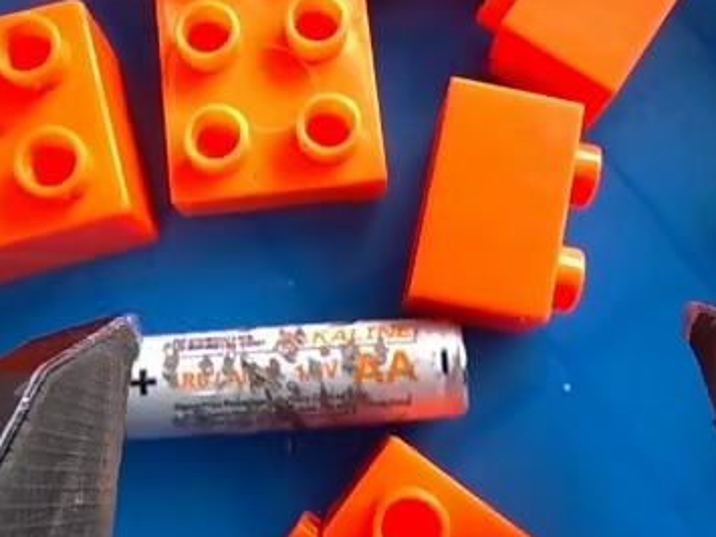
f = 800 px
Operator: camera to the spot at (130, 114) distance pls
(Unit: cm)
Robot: 12.1
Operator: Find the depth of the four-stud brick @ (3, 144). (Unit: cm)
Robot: 10.5
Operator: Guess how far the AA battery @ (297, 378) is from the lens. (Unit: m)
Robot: 0.108
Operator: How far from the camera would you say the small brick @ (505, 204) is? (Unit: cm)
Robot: 10.9
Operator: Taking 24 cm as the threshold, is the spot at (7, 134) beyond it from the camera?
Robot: No.
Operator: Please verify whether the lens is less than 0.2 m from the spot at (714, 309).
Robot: Yes.
